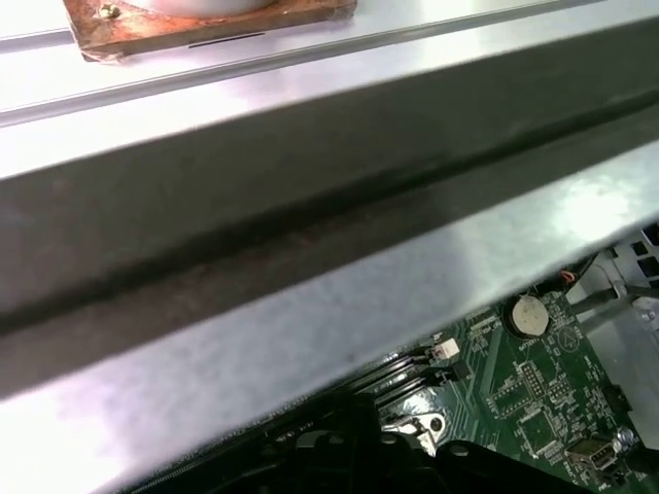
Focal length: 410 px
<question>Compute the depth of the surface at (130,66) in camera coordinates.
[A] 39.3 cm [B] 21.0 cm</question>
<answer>B</answer>
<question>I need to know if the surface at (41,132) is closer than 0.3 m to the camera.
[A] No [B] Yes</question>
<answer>B</answer>
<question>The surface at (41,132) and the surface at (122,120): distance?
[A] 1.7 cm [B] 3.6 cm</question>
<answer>B</answer>
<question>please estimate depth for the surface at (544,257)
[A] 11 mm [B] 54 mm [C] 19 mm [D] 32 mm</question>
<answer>D</answer>
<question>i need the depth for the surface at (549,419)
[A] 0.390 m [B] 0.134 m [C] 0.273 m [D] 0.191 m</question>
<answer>D</answer>
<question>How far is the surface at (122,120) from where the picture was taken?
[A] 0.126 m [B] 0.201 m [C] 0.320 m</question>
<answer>B</answer>
